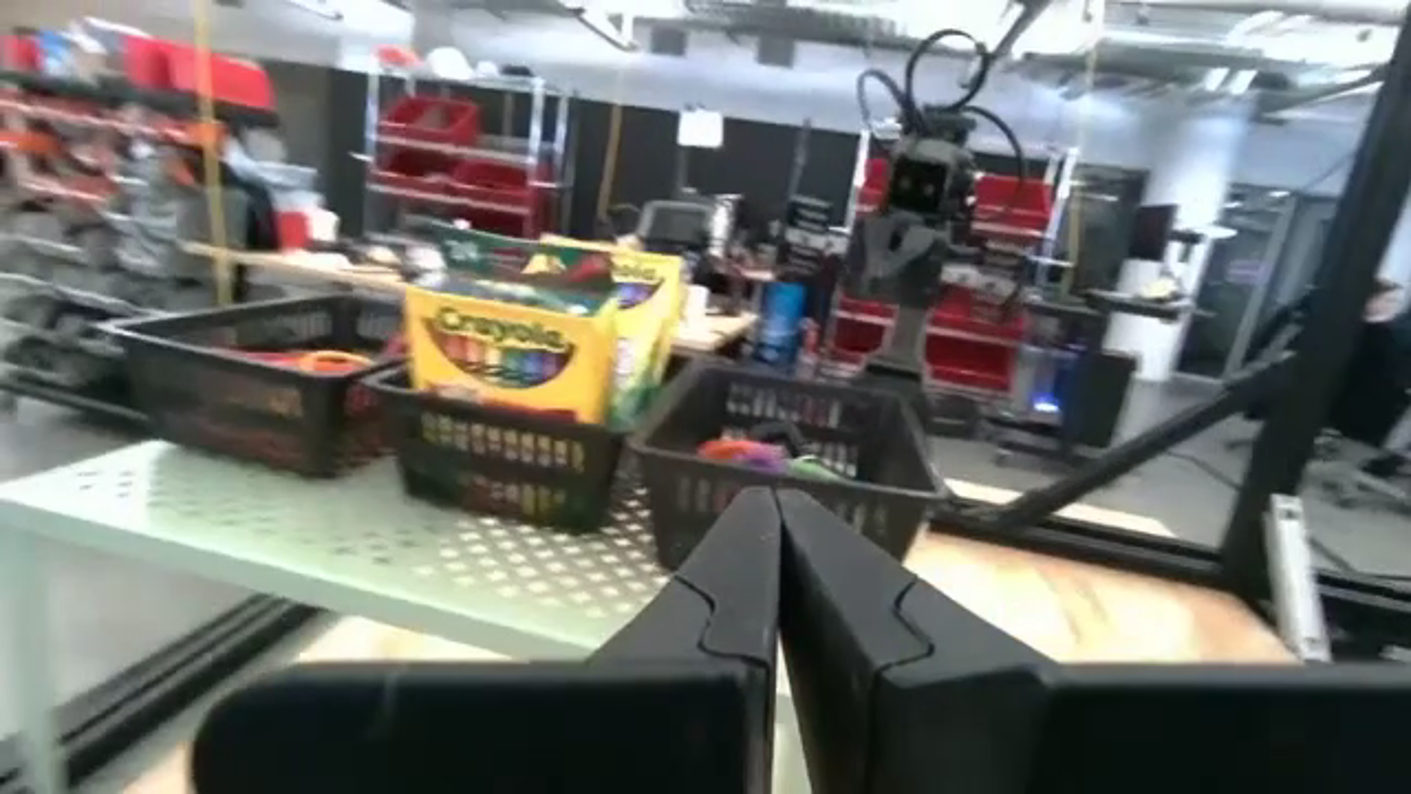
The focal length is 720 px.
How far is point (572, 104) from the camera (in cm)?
461.4
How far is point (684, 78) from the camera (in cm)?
452.6
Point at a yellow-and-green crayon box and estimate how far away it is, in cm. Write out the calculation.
Pixel: (501, 353)
Endpoints: (412, 349), (612, 361)
Size in pixels = √((612 − 412)² + (361 − 349)²) = 200 px
Physical size ≈ 7.6 cm
Depth = focal length × physical size ÷ size in pixels = 720 × 7.6 ÷ 200 = 27.4 cm
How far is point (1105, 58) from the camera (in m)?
4.205
